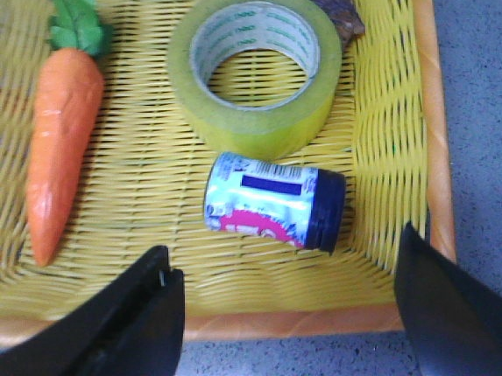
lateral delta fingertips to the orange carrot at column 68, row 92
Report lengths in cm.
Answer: left by 14.1 centimetres
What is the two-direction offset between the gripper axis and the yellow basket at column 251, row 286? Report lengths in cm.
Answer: left by 1.8 centimetres; down by 8.2 centimetres
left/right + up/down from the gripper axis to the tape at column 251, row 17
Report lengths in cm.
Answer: left by 2.2 centimetres; up by 5.6 centimetres
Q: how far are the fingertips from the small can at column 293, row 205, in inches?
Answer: 4.8 inches
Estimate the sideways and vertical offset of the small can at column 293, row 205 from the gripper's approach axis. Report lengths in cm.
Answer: right by 0.5 centimetres; down by 3.8 centimetres
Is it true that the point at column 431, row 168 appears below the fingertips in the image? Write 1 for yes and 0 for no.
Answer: 0
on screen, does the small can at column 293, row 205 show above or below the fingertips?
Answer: above
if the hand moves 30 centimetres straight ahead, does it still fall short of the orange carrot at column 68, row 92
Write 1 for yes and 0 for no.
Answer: 0
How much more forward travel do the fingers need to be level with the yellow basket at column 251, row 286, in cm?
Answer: 10.2 centimetres
